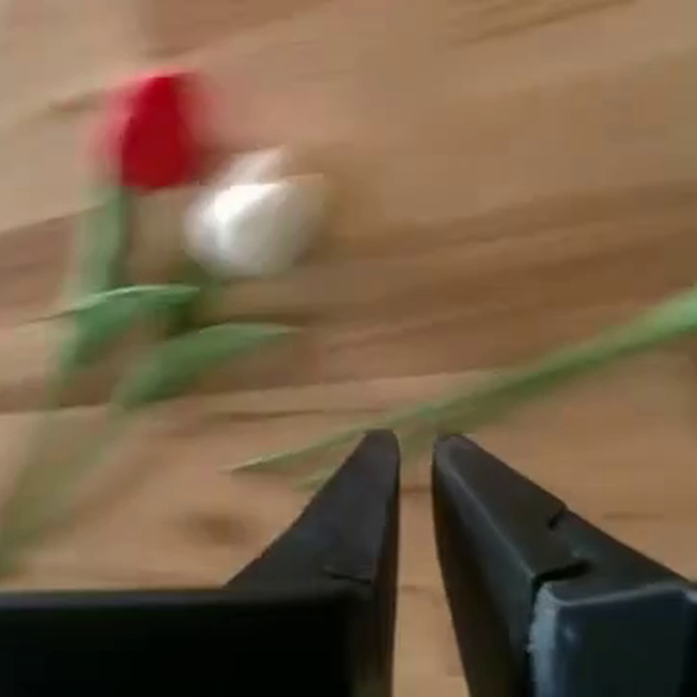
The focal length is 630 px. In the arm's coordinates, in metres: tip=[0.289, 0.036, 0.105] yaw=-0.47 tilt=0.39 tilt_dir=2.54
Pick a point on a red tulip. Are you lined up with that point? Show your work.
Red tulip: pixel (150, 138)
Spot straight below the gripper: (527, 307)
Offset right in the picture ≈ -0.131 m
Offset up in the picture ≈ 0.053 m
Picture right, in the arm's axes = (cos(yaw), sin(yaw)) = (cos(-0.47), sin(-0.47)) = (0.892, -0.453)
Picture up, in the arm's axes = (-sin(yaw), cos(yaw)) = (0.453, 0.892)
Move = offset right × picture right + offset up × picture up = -0.131 × (0.892, -0.453) + 0.053 × (0.453, 0.892) = (-0.093, 0.107) m
Goal = tip + move = (0.289, 0.036) + (-0.093, 0.107) = (0.196, 0.143) m
Length of the move = √((-0.093)² + 0.107²) = 0.142 m
Lined up (within 0.02 m)? 0.142 ≥ 0.02, so no
